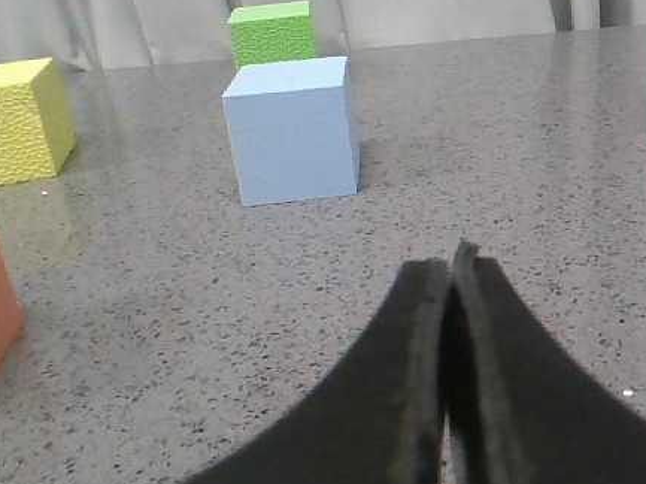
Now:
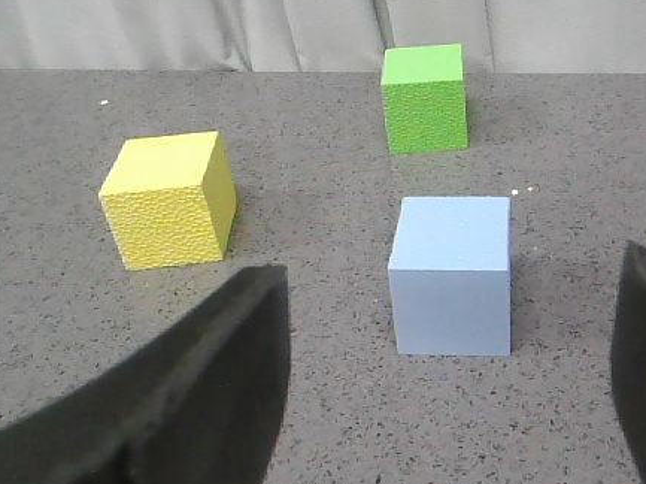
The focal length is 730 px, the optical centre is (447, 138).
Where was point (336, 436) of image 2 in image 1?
[172, 262]
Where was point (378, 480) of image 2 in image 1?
[215, 281]
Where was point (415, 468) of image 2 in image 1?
[256, 268]
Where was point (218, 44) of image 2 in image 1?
[65, 44]
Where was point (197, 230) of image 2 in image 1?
[27, 139]
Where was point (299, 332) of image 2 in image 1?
[136, 207]
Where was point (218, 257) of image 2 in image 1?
[51, 173]
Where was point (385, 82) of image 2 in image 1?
[231, 20]
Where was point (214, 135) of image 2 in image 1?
[48, 59]
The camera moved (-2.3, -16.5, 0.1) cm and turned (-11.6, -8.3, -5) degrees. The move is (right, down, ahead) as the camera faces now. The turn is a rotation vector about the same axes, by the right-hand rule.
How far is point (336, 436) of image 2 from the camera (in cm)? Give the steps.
Match in image 1: (172, 262)
Lens distortion: small
Corrected for the turn = (172, 262) rotated by (11.6, 8.3, 5) degrees = (287, 92)
Parallax in y = 92 - 436 = -344 px
Pixels from centre = 92 - 138 = -46 px
Depth = (focal length * move down - pixels from centre * move ahead) / parallax = (730 * (-16.5) - (-46) * 0.1) / (-344) = (-12045 - (-4.6)) / (-344) = -12040.4 / (-344) = 35.0 cm
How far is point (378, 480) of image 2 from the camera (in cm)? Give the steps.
Match in image 1: (215, 281)
Lens distortion: small
Corrected for the turn = (215, 281) rotated by (11.6, 8.3, 5) degrees = (325, 114)
Parallax in y = 114 - 480 = -366 px
Pixels from centre = 114 - 138 = -24 px
Depth = (focal length * move down - pixels from centre * move ahead) / parallax = (730 * (-16.5) - (-24) * 0.1) / (-366) = (-12045 - (-2.4)) / (-366) = -12042.6 / (-366) = 32.9 cm
